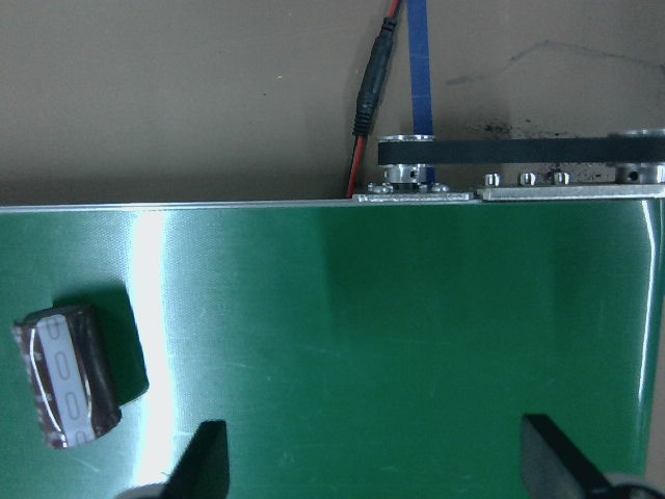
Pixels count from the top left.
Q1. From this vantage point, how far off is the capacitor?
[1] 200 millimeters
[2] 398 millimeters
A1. 1

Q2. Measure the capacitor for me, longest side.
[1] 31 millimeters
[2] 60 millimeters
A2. 2

